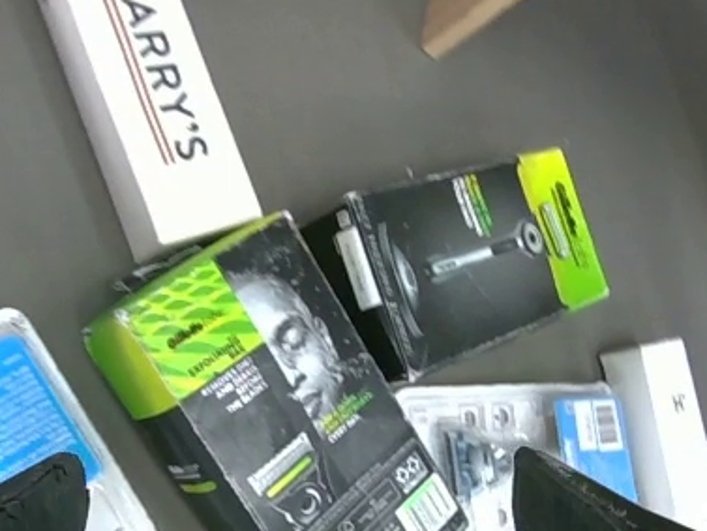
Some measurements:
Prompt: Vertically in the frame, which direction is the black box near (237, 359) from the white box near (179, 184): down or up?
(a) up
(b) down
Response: (b)

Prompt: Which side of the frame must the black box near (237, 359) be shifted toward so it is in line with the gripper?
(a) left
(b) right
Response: (b)

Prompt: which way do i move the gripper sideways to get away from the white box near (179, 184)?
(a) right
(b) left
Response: (a)

